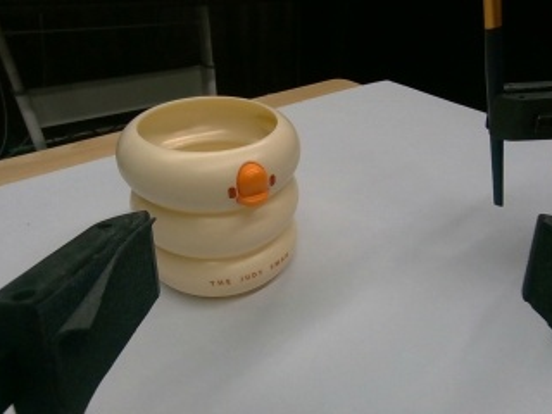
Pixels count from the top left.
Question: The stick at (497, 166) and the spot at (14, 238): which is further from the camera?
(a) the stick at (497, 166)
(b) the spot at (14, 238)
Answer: (b)

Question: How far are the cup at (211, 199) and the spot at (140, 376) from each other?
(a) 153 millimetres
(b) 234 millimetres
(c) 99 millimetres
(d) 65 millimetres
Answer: (c)

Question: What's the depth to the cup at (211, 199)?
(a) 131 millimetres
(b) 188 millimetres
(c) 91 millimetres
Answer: (b)

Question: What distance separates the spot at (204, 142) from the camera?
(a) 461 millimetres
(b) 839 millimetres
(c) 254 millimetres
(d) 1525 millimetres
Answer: (c)

